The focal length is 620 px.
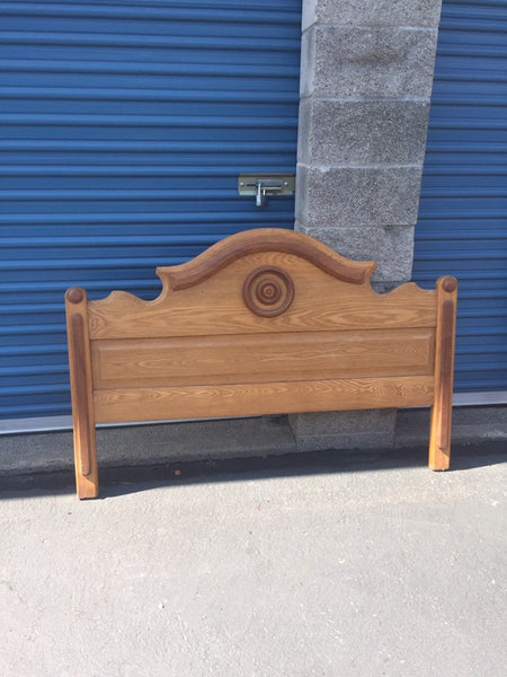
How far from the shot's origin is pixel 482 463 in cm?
371

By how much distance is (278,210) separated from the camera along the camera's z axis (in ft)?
12.5

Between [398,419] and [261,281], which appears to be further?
[398,419]

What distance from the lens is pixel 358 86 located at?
10.7 ft

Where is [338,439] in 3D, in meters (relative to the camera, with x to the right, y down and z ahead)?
(0.52, 0.62, 3.80)

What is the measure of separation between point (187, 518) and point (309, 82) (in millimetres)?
2362

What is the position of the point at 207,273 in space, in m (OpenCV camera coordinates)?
(-0.23, -0.33, 3.16)

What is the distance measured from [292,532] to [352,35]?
252 cm

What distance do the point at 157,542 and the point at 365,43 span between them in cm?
271

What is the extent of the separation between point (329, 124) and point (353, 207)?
457mm

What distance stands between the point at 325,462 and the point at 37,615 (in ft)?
5.87

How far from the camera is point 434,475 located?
3555 mm

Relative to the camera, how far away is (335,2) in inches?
124

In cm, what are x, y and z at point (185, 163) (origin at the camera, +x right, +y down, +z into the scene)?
(-40, -104, 368)

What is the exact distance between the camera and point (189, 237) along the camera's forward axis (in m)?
3.78

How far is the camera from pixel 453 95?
381 cm

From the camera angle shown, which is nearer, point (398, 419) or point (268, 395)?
point (268, 395)

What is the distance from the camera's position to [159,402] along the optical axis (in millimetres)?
3279

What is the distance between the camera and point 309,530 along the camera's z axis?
9.96 ft

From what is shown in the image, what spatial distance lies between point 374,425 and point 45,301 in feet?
7.04
